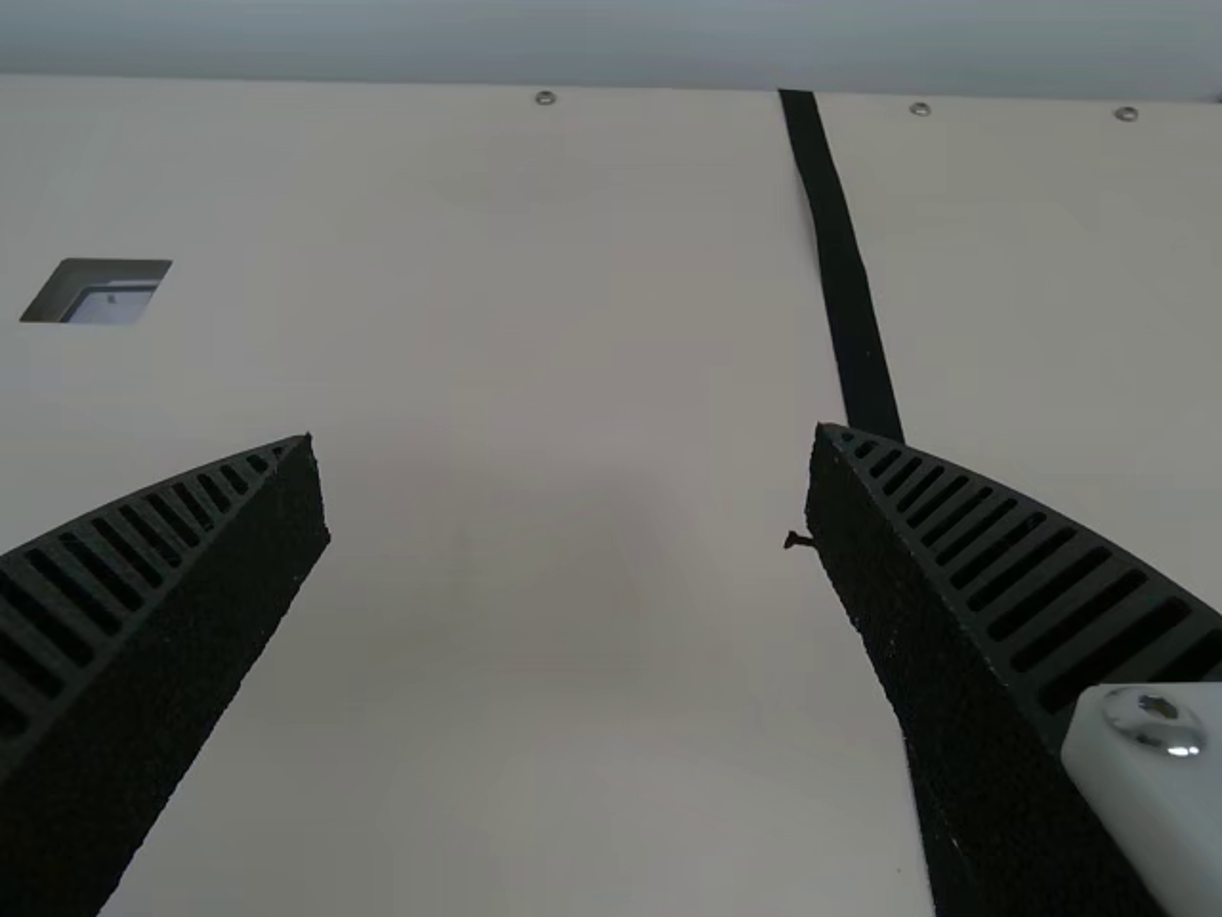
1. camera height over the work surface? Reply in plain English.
The lens's height over the work surface is 10.7 in.
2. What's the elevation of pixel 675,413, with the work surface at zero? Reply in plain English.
Measured up from the work surface, pixel 675,413 is at 0.0 in.
